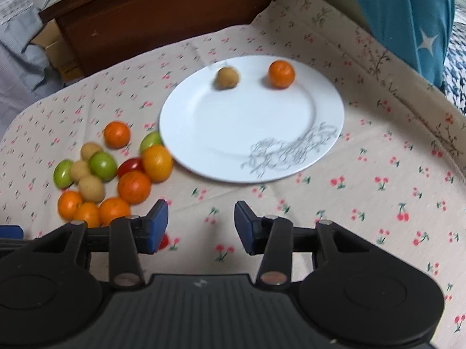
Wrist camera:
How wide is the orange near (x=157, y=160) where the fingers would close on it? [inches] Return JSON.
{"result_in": 1.1}
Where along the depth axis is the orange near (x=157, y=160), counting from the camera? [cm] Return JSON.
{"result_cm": 23.0}
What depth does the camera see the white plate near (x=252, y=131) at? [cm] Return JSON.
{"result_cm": 25.7}
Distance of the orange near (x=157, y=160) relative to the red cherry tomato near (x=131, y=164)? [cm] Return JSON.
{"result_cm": 3.5}
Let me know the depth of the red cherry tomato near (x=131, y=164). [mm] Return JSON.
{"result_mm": 247}
